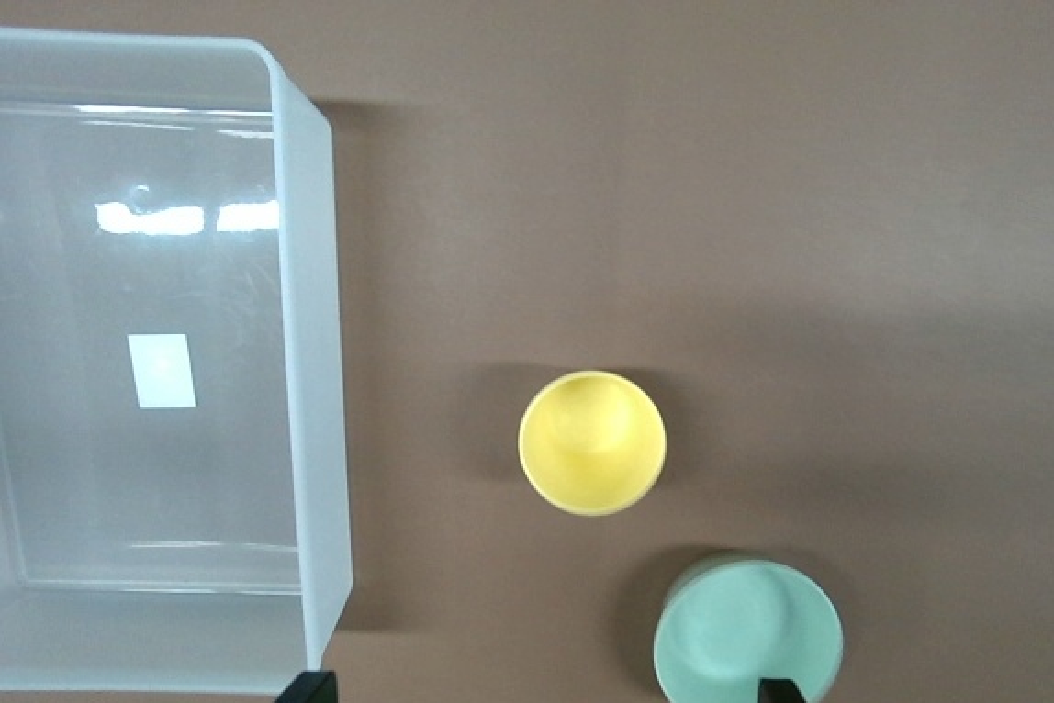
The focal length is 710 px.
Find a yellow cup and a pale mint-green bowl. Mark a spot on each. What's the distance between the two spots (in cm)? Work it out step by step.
Yellow cup: at (594, 430), depth ≈ 44.8 cm
Pale mint-green bowl: at (744, 619), depth ≈ 48.7 cm
Offset in the image plane ≈ 16.5 cm
Depth offset = 48.7 − 44.8 = 3.9 cm
Straight-line distance = √(offset in the image plane² + depth offset²) = √(16.5² + 3.9²) = 17.0 cm
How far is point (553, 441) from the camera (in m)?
0.443
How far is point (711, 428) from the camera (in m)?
0.456
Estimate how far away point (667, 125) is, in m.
0.411
